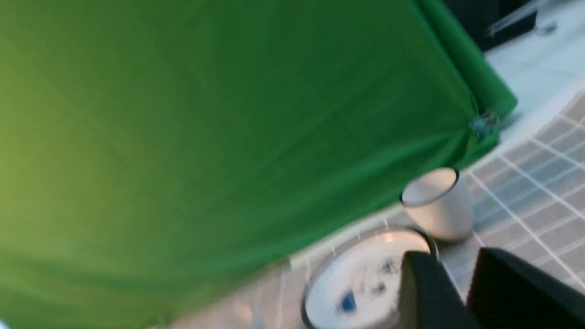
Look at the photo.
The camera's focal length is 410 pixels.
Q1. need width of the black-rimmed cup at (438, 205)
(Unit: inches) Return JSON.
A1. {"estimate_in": 2.9}

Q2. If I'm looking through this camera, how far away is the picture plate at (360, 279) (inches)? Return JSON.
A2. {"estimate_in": 21.4}

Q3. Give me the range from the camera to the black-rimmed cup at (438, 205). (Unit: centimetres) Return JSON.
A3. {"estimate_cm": 47.7}

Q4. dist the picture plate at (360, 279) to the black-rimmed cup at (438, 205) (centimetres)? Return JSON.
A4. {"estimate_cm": 14.5}

